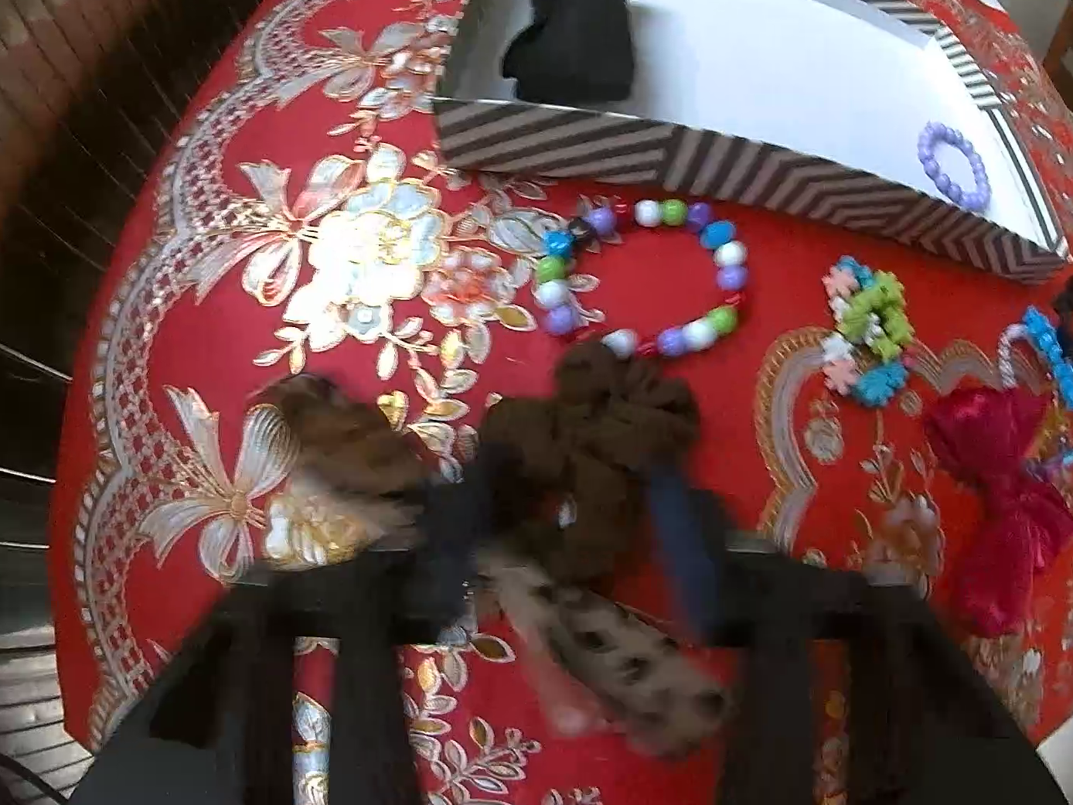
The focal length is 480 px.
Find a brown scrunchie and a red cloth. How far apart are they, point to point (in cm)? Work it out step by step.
Brown scrunchie: pixel (583, 446), depth ≈ 12.7 cm
Red cloth: pixel (351, 230), depth ≈ 16.0 cm
Gap in the image plane ≈ 10.9 cm
Depth gap = 16.0 - 12.7 = 3.3 cm
Straight-line distance = √(gap in the image plane² + depth gap²) = √(10.9² + 3.3²) = 11.4 cm
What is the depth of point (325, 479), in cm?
13.0
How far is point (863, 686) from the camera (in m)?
0.051
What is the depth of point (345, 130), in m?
0.177
